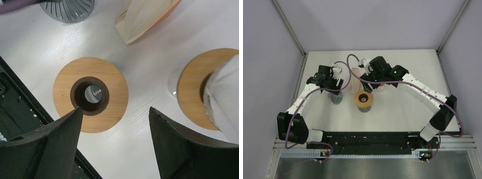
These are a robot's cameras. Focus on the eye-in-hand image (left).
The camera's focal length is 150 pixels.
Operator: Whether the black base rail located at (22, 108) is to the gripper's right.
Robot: No.
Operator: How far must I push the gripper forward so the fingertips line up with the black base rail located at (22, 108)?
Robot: The forward offset of the black base rail located at (22, 108) from the gripper's fingertips along the gripper's axis is 13.4 cm.
